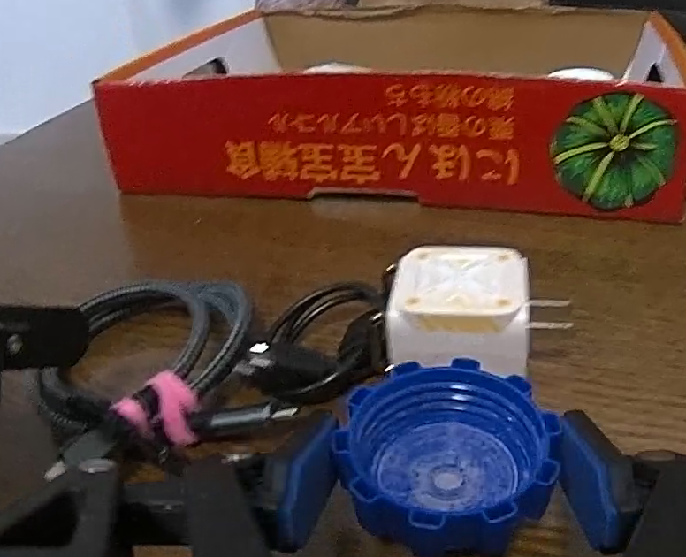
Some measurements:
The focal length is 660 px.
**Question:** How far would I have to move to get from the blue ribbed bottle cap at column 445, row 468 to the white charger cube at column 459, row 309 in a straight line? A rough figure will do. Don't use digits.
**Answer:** sixty-nine millimetres

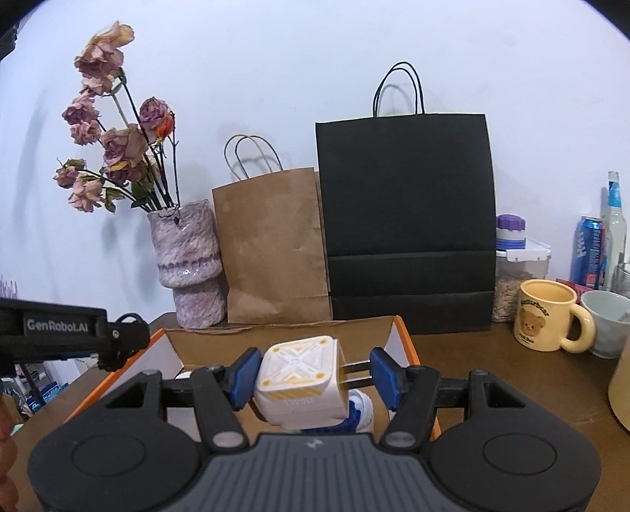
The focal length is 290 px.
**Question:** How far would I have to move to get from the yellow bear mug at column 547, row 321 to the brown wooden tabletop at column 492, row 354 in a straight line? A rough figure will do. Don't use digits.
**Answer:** ninety-three millimetres

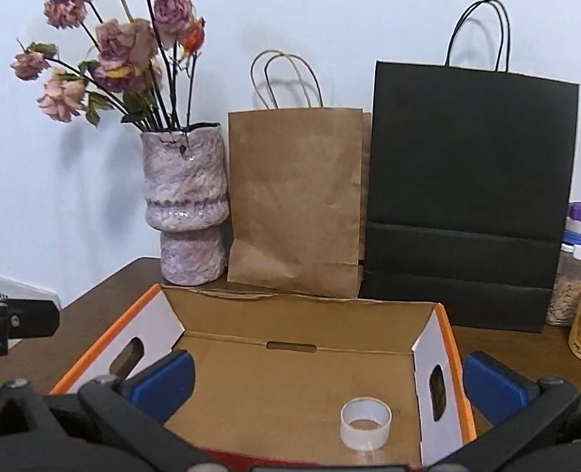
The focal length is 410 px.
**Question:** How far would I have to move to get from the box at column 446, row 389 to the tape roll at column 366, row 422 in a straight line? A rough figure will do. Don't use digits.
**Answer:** eighty millimetres

